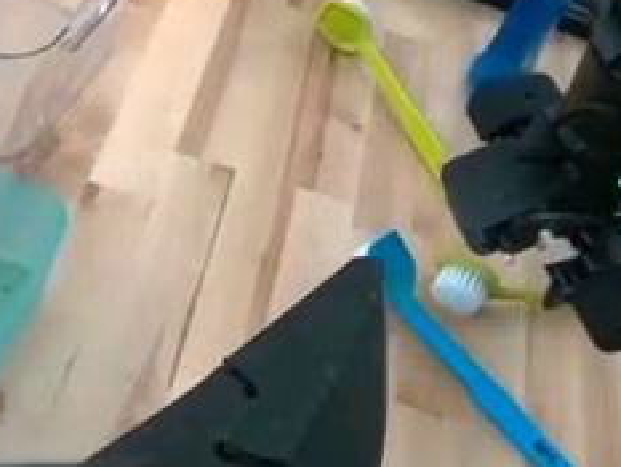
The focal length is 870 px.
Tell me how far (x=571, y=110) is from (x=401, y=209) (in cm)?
22.2

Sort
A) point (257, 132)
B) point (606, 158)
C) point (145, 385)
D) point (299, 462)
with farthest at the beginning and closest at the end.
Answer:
point (257, 132) → point (145, 385) → point (606, 158) → point (299, 462)

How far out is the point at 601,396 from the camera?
58.5 cm

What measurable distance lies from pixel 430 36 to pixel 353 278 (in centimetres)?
67.7

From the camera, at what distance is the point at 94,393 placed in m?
0.507

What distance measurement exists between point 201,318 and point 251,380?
1.563 feet

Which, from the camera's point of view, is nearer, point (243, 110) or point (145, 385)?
point (145, 385)

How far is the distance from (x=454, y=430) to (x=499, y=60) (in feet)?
1.024

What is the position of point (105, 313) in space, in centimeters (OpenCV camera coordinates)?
(-11.6, 4.5, 53.4)

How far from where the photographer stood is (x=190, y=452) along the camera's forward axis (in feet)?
0.211

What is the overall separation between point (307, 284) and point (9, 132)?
21.5cm

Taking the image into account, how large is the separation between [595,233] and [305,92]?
0.938 feet

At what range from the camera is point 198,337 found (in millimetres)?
540

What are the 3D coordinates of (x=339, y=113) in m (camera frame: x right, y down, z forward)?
(0.024, -0.093, 0.668)

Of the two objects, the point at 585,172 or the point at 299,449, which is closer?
the point at 299,449

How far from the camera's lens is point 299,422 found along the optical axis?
6.8cm

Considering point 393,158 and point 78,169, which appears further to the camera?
point 393,158

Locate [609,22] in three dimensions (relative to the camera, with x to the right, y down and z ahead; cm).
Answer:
(14.2, -10.0, 38.9)

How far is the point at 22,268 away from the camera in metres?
0.537

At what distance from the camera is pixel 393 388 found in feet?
1.809

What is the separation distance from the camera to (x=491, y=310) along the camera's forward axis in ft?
1.974

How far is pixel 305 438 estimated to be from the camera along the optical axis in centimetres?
6.7

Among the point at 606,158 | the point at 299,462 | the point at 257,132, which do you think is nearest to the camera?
the point at 299,462
